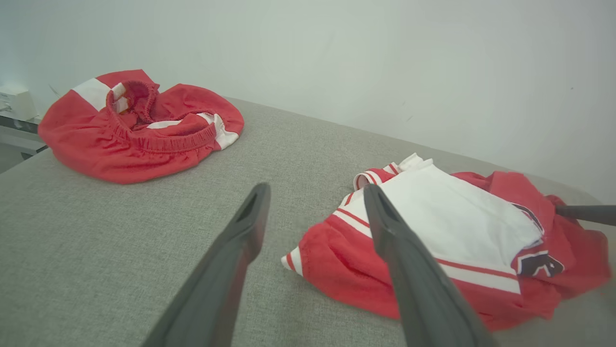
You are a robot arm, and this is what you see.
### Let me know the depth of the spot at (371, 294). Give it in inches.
7.1 in.

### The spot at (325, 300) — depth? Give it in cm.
About 18.5 cm from the camera.

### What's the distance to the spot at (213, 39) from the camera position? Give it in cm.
58.9 cm.

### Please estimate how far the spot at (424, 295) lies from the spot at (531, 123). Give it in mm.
Roughly 858 mm in a straight line.

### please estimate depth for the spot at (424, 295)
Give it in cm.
I'd estimate 6.2 cm.

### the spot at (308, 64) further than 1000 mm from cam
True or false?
False.

